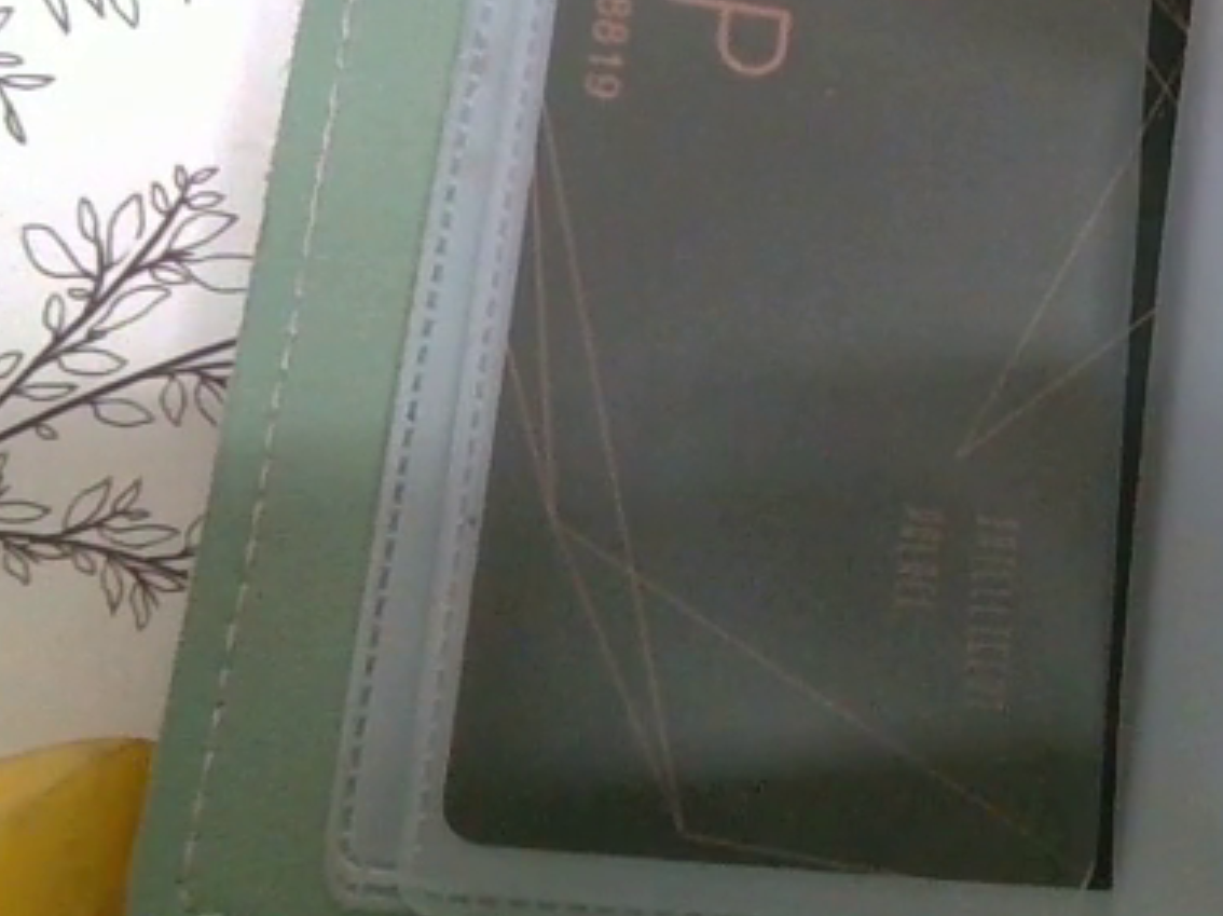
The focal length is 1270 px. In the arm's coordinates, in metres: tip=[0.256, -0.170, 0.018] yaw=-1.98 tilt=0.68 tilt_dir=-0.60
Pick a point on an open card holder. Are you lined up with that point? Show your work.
Open card holder: pixel (286, 351)
Where the gripper would land, going straight down: (789, 780)
Gap right in the image ≈ -0.038 m
Gap up in the image ≈ 0.032 m
Image right, in the arm's axes = (cos(yaw), sin(yaw)) = (cos(-1.98), sin(-1.98)) = (-0.398, -0.917)
Image up, in the arm's axes = (-sin(yaw), cos(yaw)) = (0.917, -0.398)
Move = gap right * image right + gap up * image up = -0.038 * (-0.398, -0.917) + 0.032 * (0.917, -0.398) = (0.044, 0.022) m
Goal = tip + move = (0.256, -0.170) + (0.044, 0.022) = (0.300, -0.148) m
Distance to move = sqrt(0.044^2 + 0.022^2) = 0.049 m
Lined up (within 0.02 m)? 0.049 >= 0.02, so no
